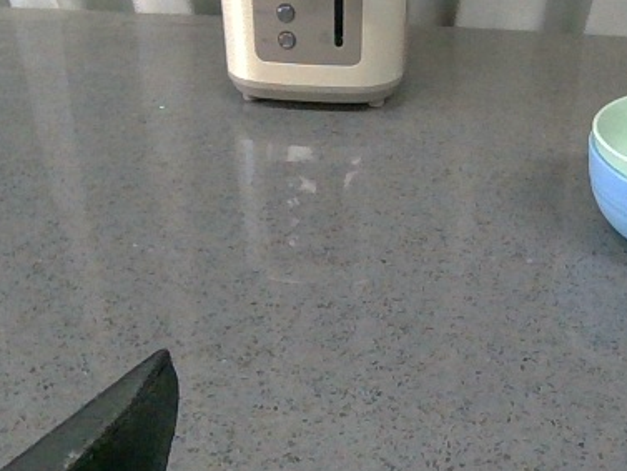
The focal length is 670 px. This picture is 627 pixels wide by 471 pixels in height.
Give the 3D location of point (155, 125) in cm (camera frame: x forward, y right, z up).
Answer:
(55.0, -12.6, 8.8)

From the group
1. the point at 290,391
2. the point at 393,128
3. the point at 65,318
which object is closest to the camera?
the point at 290,391

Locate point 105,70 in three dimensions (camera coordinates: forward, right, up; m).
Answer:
(0.668, -0.200, 0.160)

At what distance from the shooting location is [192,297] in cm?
35.5

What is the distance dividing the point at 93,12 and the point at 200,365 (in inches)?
26.78

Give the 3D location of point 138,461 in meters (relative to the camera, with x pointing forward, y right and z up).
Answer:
(0.089, -0.022, -0.029)

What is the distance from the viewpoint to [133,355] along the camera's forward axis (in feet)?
1.042

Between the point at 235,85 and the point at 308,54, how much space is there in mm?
78

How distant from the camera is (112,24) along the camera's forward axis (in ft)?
2.673

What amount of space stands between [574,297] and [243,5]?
332mm

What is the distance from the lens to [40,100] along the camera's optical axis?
603mm

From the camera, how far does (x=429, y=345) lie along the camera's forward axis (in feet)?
1.035

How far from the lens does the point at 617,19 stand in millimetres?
746

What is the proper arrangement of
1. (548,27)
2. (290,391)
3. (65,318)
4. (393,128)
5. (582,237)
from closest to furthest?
1. (290,391)
2. (65,318)
3. (582,237)
4. (393,128)
5. (548,27)

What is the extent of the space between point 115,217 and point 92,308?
0.092 meters

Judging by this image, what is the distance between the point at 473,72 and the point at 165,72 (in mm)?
304

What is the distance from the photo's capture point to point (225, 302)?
350 millimetres

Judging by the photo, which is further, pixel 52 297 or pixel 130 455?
pixel 52 297

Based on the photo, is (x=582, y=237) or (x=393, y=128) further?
(x=393, y=128)

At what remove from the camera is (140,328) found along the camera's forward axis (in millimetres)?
334

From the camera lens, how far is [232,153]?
502 millimetres

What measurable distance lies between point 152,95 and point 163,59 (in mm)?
105
